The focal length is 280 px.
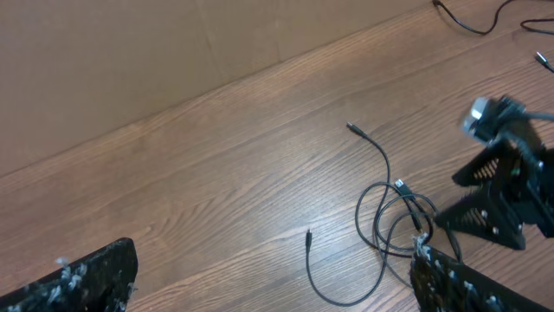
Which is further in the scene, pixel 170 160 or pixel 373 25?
pixel 373 25

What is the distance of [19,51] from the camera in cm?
43.9

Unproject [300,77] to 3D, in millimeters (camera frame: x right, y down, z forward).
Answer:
(54, -188, 672)

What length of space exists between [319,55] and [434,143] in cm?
33.5

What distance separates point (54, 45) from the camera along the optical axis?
452mm

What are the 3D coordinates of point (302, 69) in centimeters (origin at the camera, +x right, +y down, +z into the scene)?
(5.9, -21.0, 68.1)

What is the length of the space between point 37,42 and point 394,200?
2.179 feet

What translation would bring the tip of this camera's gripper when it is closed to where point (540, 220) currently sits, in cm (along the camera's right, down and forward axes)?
(23.3, 2.3, 15.1)

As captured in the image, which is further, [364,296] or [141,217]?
[141,217]

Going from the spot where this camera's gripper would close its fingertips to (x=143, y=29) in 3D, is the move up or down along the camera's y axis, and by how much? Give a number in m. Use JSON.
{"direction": "up", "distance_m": 0.255}

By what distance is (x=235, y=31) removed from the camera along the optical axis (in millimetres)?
568

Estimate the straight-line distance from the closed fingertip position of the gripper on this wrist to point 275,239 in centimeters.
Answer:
45.4

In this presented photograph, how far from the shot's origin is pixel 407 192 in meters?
0.541

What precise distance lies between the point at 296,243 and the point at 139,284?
303 millimetres

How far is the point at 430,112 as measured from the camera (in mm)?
607

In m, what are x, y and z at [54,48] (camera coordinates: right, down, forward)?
(-0.367, -0.176, 0.456)

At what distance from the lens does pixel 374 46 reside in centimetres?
69.0

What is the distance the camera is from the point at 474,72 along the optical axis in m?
0.636

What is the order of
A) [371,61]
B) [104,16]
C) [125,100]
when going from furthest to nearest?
[371,61]
[125,100]
[104,16]

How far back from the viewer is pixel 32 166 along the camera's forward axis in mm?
641

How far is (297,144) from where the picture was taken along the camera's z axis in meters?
0.605

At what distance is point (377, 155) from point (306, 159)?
0.146 meters

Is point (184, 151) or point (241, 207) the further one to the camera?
point (184, 151)

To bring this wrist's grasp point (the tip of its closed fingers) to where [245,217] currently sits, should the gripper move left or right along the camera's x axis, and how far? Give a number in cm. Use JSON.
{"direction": "left", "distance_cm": 6.3}

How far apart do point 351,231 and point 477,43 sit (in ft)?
1.811

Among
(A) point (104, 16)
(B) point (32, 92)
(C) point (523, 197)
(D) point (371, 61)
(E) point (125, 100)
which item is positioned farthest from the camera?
(D) point (371, 61)

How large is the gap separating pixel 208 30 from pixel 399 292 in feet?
1.939
